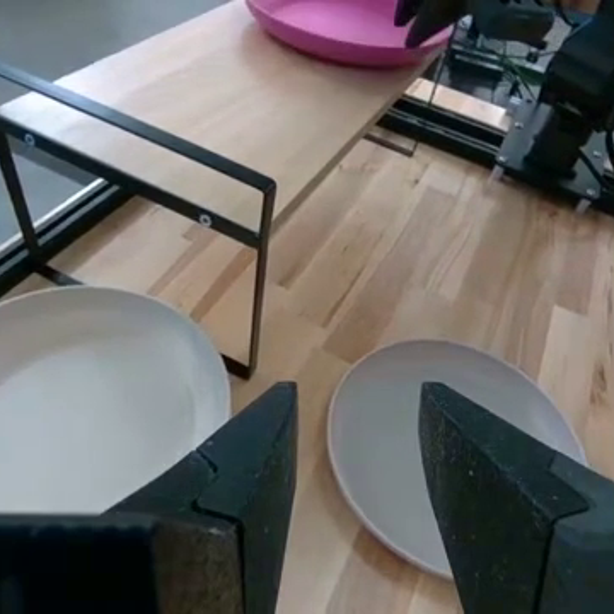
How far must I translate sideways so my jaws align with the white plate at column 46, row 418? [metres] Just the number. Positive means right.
-0.191
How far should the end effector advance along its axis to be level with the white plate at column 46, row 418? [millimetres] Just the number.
225
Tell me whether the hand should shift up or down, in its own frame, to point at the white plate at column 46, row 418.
down
